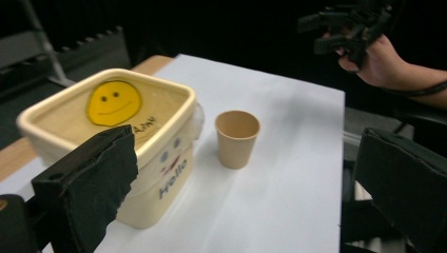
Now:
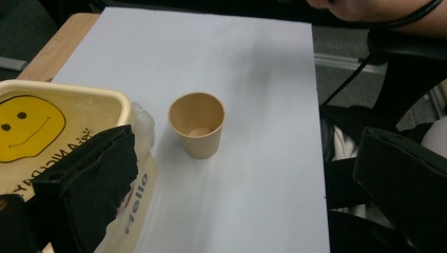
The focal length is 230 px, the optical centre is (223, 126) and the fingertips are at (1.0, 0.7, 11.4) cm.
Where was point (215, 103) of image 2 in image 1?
[254, 121]
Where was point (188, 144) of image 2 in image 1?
[224, 148]
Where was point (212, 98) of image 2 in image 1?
[252, 117]
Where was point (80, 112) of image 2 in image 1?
[154, 101]
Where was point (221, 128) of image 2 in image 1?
[254, 137]
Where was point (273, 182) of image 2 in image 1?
[291, 201]
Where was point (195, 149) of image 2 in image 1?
[228, 155]
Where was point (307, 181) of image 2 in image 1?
[323, 207]
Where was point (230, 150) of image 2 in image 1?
[257, 167]
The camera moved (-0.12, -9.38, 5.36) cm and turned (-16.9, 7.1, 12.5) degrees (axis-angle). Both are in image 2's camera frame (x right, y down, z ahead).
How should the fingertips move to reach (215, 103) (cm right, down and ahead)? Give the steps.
Same point in image 1: (254, 121)
Lens distortion: small
With the camera's turn undone = (254, 121) rotated by (16.9, -7.1, -12.5) degrees = (217, 48)
Parallax in y = 48 − 103 = -55 px
Pixels from centre = 48 − 126 = -78 px
Depth = (focal length × move down − pixels from centre × move ahead) ÷ parallax = (230 × (-9.38) − (-78) × 5.36) ÷ (-55) = (-2157.4 − (-418.08)) ÷ (-55) = -1739.32 ÷ (-55) = 31.6 cm
Right of the camera = (x − centre x) × depth ÷ focal length = (215 − 223) × 31.6 ÷ 230 = -1.1 cm
Down from the camera = (y − centre y) × depth ÷ focal length = (103 − 126) × 31.6 ÷ 230 = -3.2 cm
From the fingertips = (right, down, depth) − fingertips = (-1.1, -3.2, 31.6) − (1.0, 0.7, 11.4) = (-2.1, -3.9, 20.2) cm
Between the fingers? no
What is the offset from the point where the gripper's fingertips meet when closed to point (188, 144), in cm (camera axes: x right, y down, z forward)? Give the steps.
Same point in image 1: (224, 148)
Lens distortion: small
With the camera's turn undone = (224, 148) rotated by (16.9, -7.1, -12.5) degrees = (192, 82)
Parallax in y = 82 − 144 = -62 px
Pixels from centre = 82 − 126 = -44 px
Depth = (focal length × move down − pixels from centre × move ahead) ÷ parallax = (230 × (-9.38) − (-44) × 5.36) ÷ (-62) = (-2157.4 − (-235.84)) ÷ (-62) = -1921.56 ÷ (-62) = 31.0 cm
Right of the camera = (x − centre x) × depth ÷ focal length = (188 − 223) × 31.0 ÷ 230 = -4.7 cm
Down from the camera = (y − centre y) × depth ÷ focal length = (144 − 126) × 31.0 ÷ 230 = 2.4 cm
From the fingertips = (right, down, depth) − fingertips = (-4.7, 2.4, 31.0) − (1.0, 0.7, 11.4) = (-5.7, 1.7, 19.6) cm
Between the fingers? no
